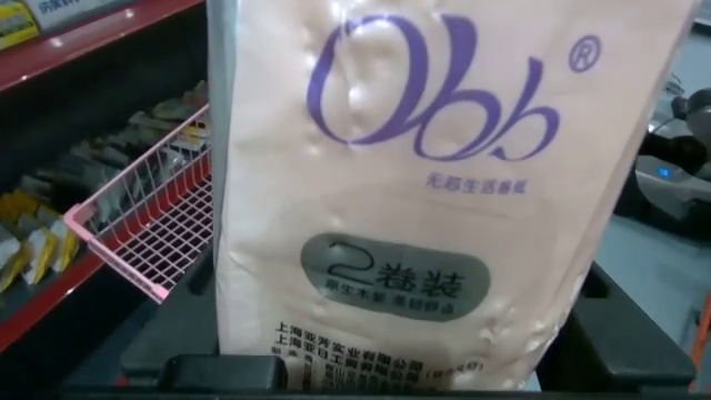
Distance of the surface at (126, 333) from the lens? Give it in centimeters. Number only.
107.1

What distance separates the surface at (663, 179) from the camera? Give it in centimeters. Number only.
135.4

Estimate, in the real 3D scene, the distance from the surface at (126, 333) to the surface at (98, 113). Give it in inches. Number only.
25.0

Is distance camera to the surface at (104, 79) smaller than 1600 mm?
yes

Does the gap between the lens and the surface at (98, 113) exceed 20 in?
yes

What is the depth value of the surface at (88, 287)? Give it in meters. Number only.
0.827

